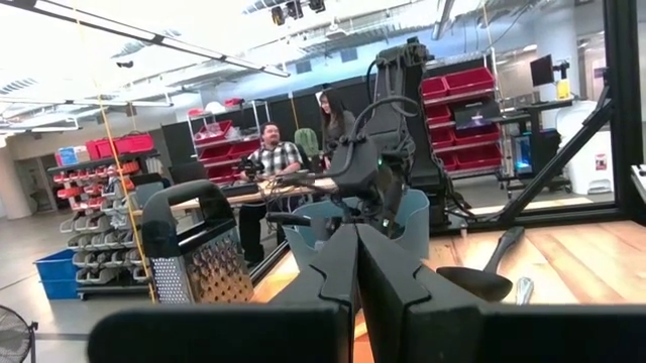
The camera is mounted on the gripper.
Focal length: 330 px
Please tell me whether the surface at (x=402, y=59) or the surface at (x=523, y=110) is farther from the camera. surface at (x=523, y=110)
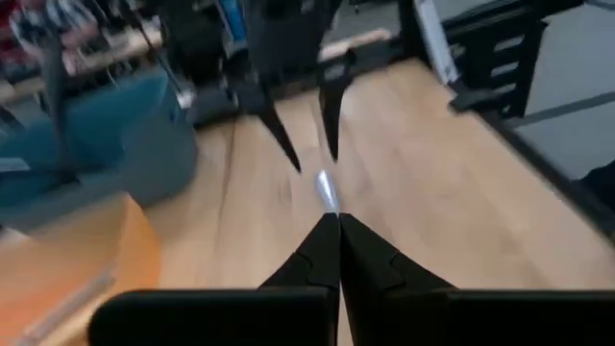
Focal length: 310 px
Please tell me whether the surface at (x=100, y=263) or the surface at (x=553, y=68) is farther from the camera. surface at (x=553, y=68)
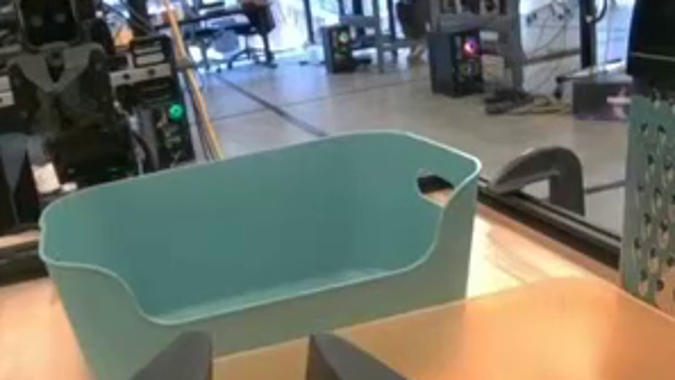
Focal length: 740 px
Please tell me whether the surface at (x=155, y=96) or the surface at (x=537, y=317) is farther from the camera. surface at (x=155, y=96)
